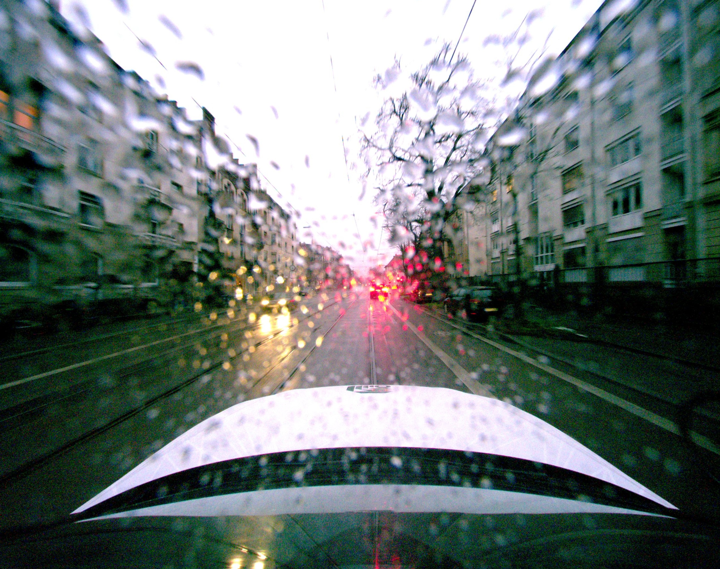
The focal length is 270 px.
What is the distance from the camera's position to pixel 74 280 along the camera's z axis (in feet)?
43.0

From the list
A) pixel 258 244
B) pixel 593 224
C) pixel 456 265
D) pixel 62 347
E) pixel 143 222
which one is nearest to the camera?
pixel 62 347

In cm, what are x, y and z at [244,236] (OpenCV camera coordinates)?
(-1670, -634, 3730)

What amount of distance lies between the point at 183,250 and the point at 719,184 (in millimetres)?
34225

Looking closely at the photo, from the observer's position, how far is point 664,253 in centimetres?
1360

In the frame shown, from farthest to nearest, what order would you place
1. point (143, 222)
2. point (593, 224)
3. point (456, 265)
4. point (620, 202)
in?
point (456, 265) → point (143, 222) → point (620, 202) → point (593, 224)

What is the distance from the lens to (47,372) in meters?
5.26

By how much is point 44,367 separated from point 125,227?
17416mm

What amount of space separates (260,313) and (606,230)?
22071 mm

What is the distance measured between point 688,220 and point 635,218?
277cm

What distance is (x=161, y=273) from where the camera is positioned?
71.2 ft

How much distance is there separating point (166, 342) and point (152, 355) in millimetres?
1955

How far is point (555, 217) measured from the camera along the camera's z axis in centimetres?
2122

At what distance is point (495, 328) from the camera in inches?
350

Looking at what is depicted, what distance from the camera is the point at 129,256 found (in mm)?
18828

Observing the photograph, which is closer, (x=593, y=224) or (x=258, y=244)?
(x=593, y=224)

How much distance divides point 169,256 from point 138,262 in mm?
2592

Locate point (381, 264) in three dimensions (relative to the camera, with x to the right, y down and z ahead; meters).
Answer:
(3.63, -4.05, 60.19)

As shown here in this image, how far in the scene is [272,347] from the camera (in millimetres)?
6960

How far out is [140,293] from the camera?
19275mm

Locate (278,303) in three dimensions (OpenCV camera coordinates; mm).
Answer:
(-5435, 1262, 16909)

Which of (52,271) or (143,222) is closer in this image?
(52,271)

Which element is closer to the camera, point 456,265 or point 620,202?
point 620,202
